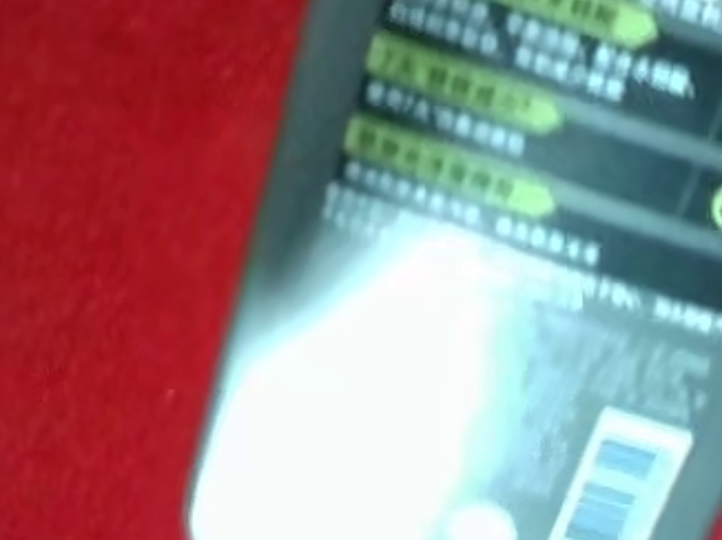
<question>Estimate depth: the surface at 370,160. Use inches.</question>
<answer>5.8</answer>
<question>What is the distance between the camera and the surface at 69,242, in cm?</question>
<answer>19.9</answer>
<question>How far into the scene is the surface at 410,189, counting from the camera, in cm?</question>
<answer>14.7</answer>
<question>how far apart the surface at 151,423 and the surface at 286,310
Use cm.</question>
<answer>6.0</answer>
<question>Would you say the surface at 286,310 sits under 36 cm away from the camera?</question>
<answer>yes</answer>
